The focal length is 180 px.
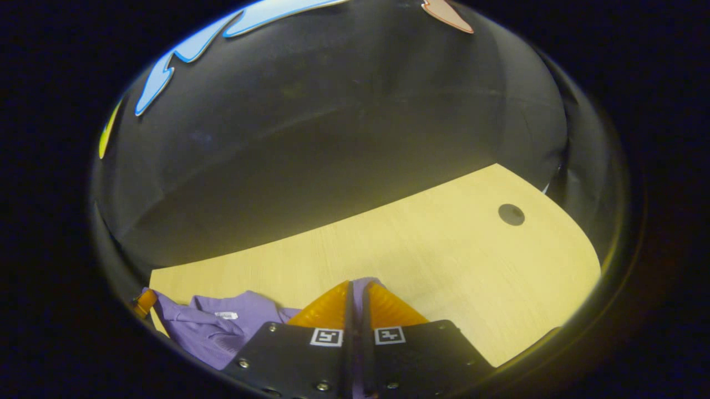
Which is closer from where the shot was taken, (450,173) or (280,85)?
(280,85)

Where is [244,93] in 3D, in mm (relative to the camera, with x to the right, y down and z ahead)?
(-119, -133, 126)

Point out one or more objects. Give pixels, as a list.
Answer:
- garment [222,327]

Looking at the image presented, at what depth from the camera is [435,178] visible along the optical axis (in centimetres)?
28.4

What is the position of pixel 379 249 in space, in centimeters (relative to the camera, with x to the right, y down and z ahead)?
(3.1, 6.9, 23.0)

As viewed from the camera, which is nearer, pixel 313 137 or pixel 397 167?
pixel 313 137

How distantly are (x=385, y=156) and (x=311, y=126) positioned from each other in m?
0.11

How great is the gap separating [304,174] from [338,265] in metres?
0.14

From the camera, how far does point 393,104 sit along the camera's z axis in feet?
0.59

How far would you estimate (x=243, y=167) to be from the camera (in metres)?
0.18

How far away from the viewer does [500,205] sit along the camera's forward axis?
0.761ft

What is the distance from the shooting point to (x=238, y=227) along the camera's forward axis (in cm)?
24.2

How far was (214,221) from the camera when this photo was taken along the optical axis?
221mm

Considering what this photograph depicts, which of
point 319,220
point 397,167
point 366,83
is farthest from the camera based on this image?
point 319,220

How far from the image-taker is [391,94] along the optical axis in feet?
0.56

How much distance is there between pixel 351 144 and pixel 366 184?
2.86 inches

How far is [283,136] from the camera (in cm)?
17.6

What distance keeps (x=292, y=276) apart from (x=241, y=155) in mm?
191
